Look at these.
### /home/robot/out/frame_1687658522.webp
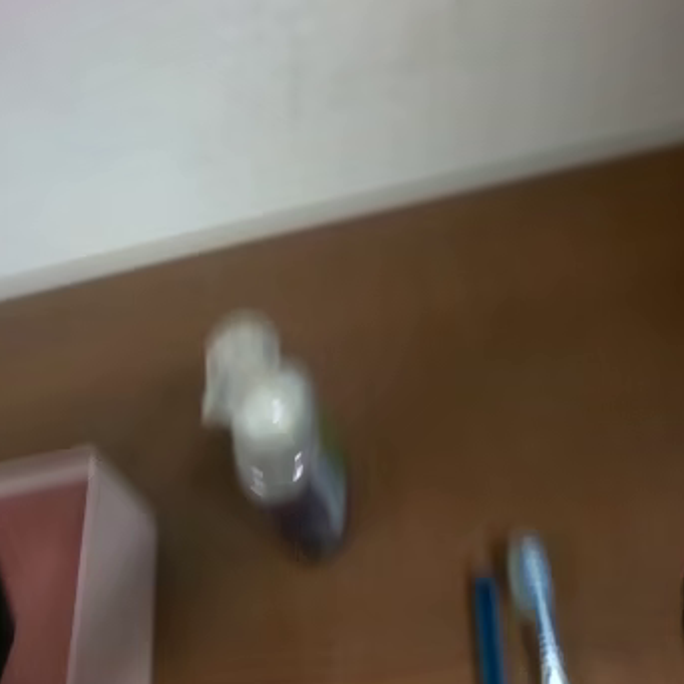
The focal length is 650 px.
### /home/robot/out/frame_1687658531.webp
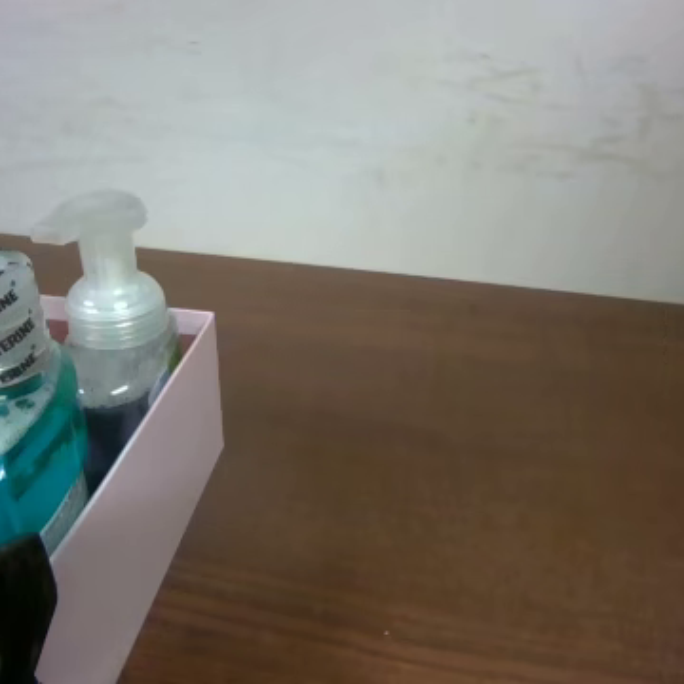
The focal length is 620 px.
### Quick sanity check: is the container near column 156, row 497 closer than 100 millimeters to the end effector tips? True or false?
false

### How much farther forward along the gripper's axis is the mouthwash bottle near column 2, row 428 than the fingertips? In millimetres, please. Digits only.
74

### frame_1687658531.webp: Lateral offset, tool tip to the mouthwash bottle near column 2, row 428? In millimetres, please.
left 98

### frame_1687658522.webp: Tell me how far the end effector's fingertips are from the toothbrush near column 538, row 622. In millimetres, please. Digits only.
293

